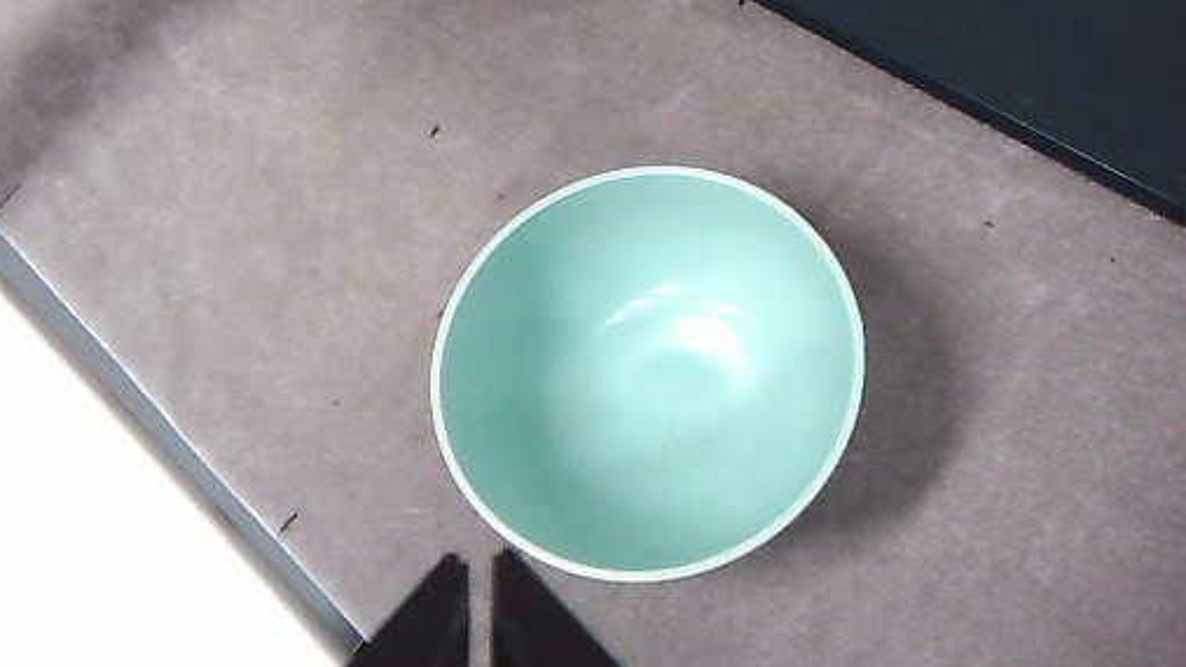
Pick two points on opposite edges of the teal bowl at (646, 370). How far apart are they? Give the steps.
Physical span ≈ 12.4 cm
Edge pixels: (431, 373), (862, 373)
Span in the image = 862 − 431 = 431 px
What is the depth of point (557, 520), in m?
0.314
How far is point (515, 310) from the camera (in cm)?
33.9
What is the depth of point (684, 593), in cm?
31.9
